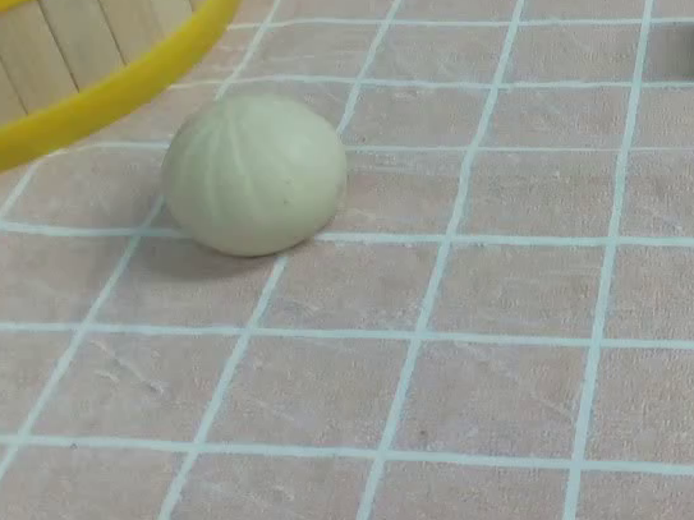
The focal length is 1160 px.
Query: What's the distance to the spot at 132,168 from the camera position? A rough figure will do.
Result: 403 mm.
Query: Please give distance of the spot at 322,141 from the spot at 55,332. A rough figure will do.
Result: I get 95 mm.
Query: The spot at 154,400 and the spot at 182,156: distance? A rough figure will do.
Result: Close to 72 mm.
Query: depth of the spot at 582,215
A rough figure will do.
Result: About 339 mm from the camera.
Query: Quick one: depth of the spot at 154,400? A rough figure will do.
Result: Estimated at 323 mm.
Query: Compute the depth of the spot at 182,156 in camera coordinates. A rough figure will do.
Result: Maybe 347 mm.
